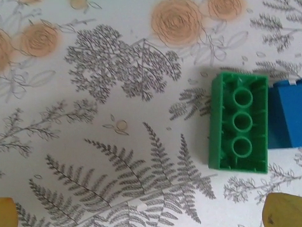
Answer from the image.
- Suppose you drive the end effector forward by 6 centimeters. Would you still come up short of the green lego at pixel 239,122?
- Yes
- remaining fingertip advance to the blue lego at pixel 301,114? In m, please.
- 0.068 meters along the approach axis.
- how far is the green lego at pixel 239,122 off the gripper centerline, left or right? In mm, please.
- Estimate: 69 millimeters to the right.
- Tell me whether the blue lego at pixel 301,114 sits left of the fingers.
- No
